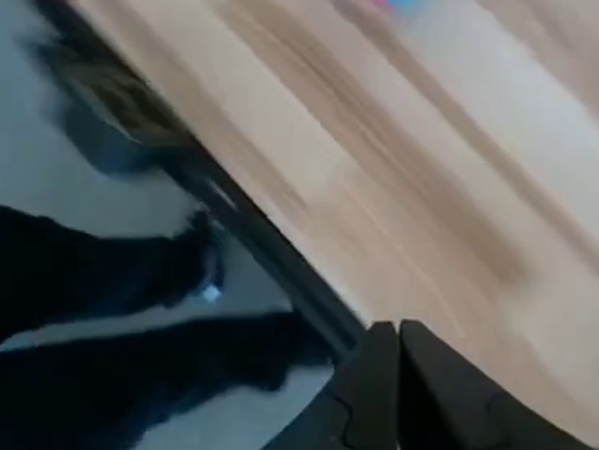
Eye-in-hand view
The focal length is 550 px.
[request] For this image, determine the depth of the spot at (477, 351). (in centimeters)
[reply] That's 25.0 cm.
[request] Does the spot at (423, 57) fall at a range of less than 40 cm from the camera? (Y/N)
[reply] Y.
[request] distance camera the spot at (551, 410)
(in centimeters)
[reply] Roughly 23.9 cm.
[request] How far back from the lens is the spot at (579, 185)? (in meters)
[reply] I'd say 0.224 m.
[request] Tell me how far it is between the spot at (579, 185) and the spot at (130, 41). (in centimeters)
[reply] Just about 24.2 cm.
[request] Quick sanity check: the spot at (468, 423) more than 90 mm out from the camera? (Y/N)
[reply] N.
